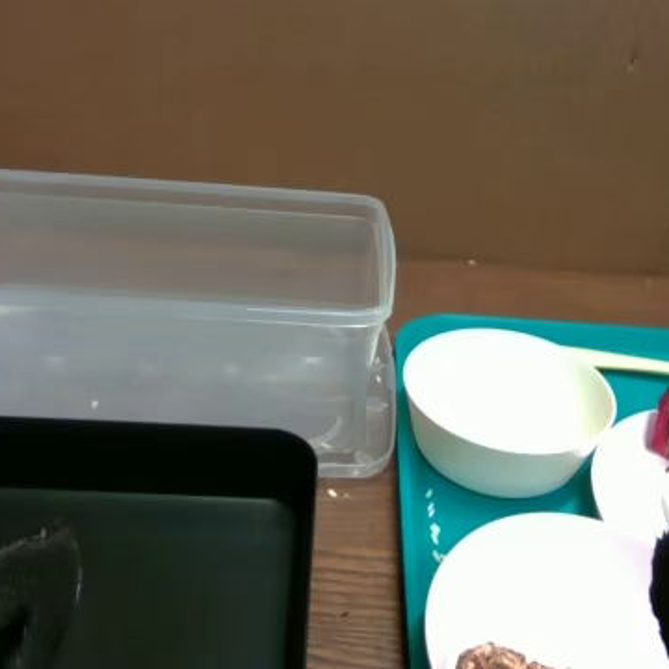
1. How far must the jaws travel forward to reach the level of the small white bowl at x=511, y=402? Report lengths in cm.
Around 26.5 centimeters to go.
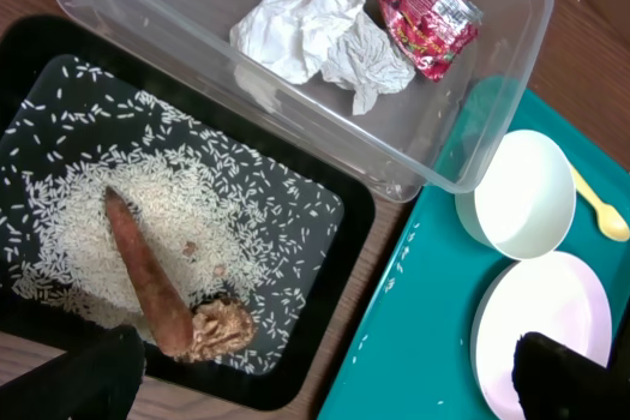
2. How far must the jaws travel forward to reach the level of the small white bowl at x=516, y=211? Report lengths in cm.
Around 29.0 centimeters to go.
